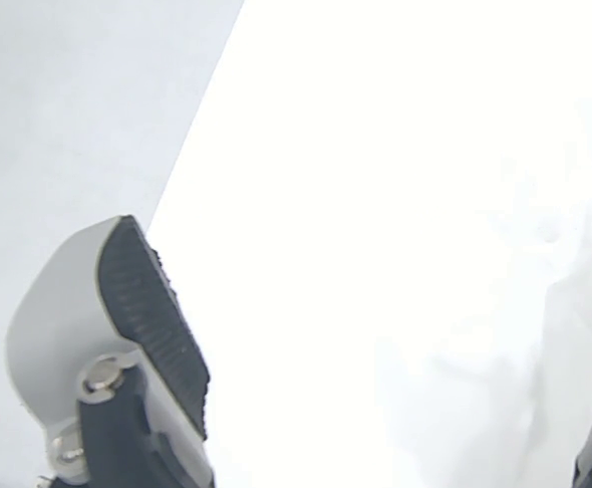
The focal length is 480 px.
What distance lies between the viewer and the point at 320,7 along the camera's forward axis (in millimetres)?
408

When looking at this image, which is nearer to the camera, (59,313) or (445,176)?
(59,313)

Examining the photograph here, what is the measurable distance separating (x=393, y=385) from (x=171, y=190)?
0.238m

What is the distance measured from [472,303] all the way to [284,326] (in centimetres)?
14.7

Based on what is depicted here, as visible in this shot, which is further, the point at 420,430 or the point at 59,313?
the point at 420,430

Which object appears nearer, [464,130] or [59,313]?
[59,313]

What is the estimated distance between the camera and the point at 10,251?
46.27 inches

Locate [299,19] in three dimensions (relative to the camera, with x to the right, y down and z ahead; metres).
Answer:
(0.002, -0.192, 0.411)

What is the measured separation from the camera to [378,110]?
1.269 feet

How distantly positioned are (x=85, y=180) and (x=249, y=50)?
0.855 m

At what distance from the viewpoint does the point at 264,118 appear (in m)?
0.407

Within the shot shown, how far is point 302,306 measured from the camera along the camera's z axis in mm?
383

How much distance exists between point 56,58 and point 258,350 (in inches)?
43.67

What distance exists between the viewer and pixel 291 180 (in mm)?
396

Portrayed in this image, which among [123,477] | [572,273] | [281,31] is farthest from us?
[281,31]

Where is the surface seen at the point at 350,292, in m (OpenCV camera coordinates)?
(0.043, 0.038, 0.376)

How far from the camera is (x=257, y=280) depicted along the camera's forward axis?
1.292 ft

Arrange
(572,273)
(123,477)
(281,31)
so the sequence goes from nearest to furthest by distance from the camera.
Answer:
(123,477) → (572,273) → (281,31)

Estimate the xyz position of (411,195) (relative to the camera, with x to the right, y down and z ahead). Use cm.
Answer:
(9.2, -3.9, 37.3)

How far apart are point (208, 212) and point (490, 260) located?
0.753 ft

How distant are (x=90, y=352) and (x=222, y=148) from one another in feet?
1.097

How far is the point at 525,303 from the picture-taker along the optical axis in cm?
34.5

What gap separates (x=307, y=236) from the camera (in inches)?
15.30
